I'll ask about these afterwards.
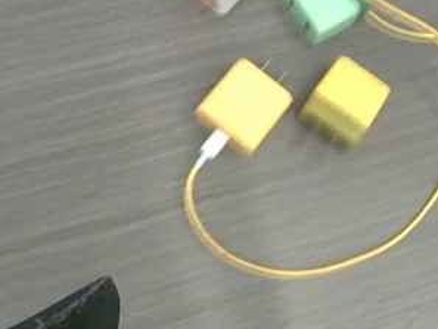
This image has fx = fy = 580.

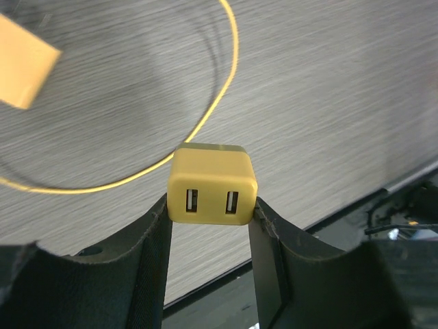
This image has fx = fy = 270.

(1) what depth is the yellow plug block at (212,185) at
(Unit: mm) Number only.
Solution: 119
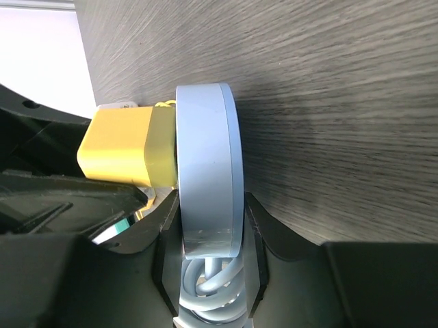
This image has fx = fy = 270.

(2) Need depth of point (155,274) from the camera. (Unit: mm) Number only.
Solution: 75
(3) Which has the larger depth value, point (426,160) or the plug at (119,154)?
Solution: plug at (119,154)
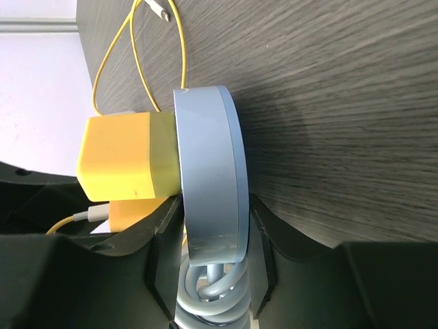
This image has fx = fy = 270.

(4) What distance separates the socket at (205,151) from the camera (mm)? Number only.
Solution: 113
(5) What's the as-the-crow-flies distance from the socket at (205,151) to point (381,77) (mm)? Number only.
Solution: 69
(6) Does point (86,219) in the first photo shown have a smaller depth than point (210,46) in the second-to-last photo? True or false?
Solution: false
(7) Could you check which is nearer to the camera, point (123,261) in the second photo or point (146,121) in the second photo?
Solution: point (123,261) in the second photo
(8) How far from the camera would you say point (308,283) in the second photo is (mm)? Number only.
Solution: 56
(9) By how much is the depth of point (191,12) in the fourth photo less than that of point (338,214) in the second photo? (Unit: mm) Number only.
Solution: 189
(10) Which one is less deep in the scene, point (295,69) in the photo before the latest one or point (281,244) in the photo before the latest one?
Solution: point (281,244) in the photo before the latest one
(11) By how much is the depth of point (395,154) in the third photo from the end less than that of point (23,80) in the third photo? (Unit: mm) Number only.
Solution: 333
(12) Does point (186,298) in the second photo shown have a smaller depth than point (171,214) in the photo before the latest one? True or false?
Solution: false
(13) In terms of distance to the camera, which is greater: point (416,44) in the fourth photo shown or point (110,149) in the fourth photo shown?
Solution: point (110,149) in the fourth photo shown
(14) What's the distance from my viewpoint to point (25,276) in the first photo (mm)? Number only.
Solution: 352
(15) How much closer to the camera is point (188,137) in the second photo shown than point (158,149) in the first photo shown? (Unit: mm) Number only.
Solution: 137
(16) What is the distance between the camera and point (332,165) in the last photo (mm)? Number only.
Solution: 117
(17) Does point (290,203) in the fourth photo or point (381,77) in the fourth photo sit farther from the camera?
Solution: point (290,203) in the fourth photo
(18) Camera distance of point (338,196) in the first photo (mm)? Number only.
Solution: 369
